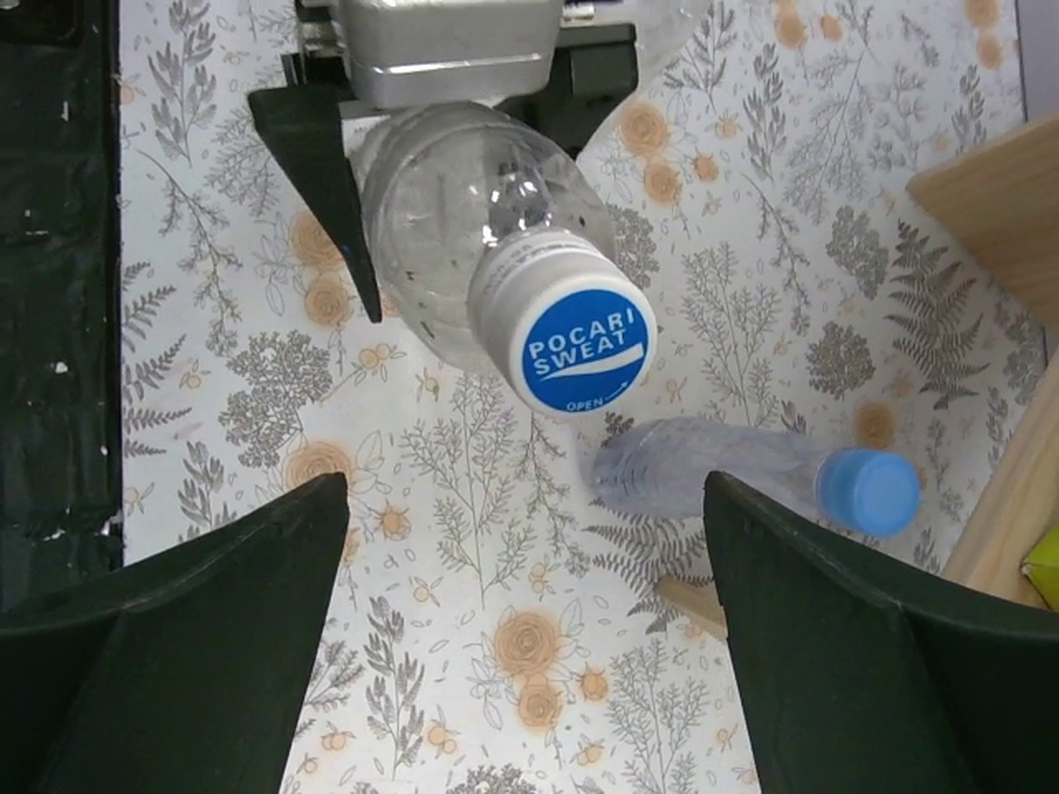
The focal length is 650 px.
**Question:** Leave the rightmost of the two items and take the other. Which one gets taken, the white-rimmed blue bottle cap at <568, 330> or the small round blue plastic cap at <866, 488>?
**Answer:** The white-rimmed blue bottle cap.

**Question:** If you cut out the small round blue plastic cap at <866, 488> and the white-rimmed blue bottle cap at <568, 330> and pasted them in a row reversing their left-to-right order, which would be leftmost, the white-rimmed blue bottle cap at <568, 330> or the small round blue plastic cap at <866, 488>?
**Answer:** The small round blue plastic cap.

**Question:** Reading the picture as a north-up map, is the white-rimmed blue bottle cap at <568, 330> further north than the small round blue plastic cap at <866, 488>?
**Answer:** Yes.

